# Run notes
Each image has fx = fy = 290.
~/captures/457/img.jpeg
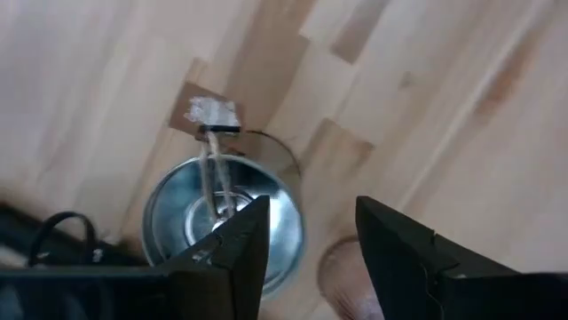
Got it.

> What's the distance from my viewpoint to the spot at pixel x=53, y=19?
196 millimetres, roughly.
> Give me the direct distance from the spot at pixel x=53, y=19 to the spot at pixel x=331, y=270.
Just about 269 millimetres.
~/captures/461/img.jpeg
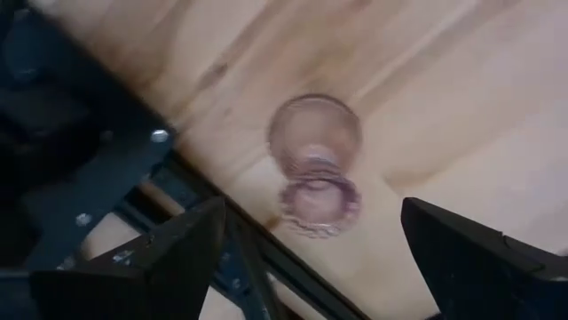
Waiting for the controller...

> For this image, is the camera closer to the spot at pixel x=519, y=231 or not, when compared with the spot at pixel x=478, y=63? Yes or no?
no
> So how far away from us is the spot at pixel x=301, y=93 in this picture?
Looks like 207 millimetres.
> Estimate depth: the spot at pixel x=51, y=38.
That's 166 millimetres.
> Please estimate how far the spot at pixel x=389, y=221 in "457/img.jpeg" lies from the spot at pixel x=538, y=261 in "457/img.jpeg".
About 240 millimetres.
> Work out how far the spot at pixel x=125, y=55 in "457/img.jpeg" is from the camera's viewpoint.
About 201 millimetres.
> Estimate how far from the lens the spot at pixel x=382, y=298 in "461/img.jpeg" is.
The depth is 300 millimetres.
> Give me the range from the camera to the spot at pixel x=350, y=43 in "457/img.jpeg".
The camera is 201 millimetres from the spot at pixel x=350, y=43 in "457/img.jpeg".
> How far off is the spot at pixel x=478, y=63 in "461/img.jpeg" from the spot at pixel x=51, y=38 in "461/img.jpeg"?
It's about 277 millimetres.
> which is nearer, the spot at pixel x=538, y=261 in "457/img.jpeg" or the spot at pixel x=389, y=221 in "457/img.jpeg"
The spot at pixel x=389, y=221 in "457/img.jpeg" is nearer.
